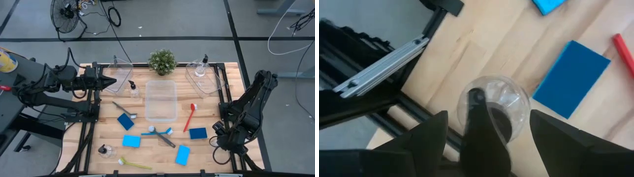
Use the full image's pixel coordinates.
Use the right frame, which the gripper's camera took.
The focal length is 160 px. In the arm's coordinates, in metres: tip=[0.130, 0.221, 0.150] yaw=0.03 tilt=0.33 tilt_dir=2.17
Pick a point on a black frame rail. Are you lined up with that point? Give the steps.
Black frame rail: pixel (416, 108)
Where the gripper would land: (498, 92)
Gap right in the image ≈ -0.141 m
Gap up in the image ≈ -0.030 m
Image right, in the arm's axes = (cos(yaw), sin(yaw)) = (cos(0.03), sin(0.03)) = (1.000, 0.030)
Image up, in the arm's axes = (-sin(yaw), cos(yaw)) = (-0.030, 1.000)
Move = gap right · image right + gap up · image up = -0.141 · (1.000, 0.030) + (-0.030) · (-0.030, 1.000) = (-0.140, -0.034) m
Goal = tip + move = (0.130, 0.221) + (-0.140, -0.034) = (-0.010, 0.187) m
Length of the move = √((-0.140)² + (-0.034)²) = 0.144 m
Lined up (within 0.02 m)? 0.144 ≥ 0.02, so no
